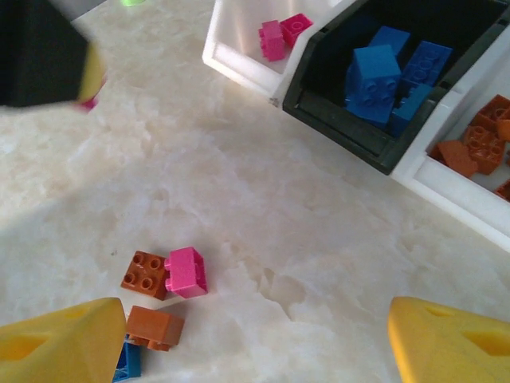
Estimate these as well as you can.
The approach-axis offset between the TCP and the studs-up pink brick at <186, 281> is 113 mm.
The approach-axis offset between the TCP and the black bin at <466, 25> is 265 mm.
The approach-axis offset between the TCP and the orange brick at <146, 275> is 130 mm.
